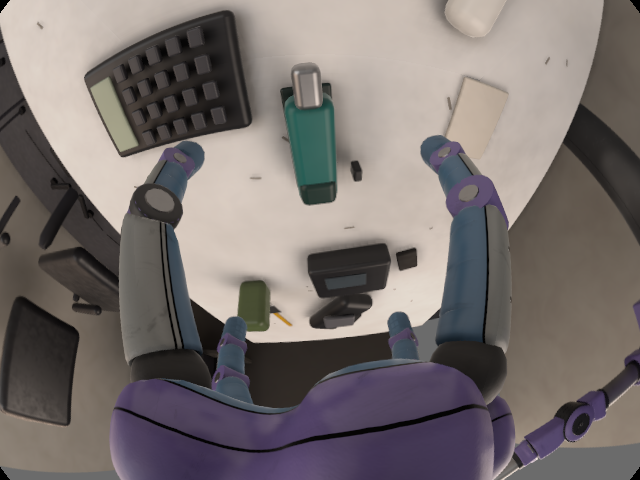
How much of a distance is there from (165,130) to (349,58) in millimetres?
232

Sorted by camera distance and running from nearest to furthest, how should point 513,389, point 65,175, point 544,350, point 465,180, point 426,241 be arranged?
1. point 465,180
2. point 426,241
3. point 65,175
4. point 544,350
5. point 513,389

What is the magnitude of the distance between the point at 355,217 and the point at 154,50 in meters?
0.404

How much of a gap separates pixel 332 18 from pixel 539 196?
2.157 meters

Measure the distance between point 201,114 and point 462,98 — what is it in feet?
1.082

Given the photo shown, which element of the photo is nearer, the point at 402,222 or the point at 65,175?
the point at 402,222

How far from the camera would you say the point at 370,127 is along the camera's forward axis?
0.288m

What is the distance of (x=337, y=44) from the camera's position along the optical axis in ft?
0.644

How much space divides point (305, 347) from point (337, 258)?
176.9cm

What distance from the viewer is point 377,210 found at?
0.423m

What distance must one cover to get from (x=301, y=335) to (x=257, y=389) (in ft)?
3.808

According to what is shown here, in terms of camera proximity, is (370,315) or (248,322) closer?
(248,322)

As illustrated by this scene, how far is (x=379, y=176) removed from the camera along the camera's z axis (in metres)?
0.358

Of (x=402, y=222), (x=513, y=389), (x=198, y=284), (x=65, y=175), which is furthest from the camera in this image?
(x=513, y=389)

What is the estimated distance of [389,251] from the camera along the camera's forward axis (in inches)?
21.24

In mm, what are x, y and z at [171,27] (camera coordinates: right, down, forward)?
(-154, -220, 138)

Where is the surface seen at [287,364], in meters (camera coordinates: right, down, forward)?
(-0.290, 1.112, 1.899)

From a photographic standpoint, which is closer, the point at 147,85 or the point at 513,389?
the point at 147,85

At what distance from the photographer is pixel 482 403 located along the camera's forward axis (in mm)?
25

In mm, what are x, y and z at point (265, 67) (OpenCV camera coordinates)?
(-62, -195, 213)

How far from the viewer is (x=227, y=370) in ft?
0.462

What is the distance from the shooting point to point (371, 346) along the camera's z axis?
1.942 metres

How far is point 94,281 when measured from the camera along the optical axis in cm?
72.0
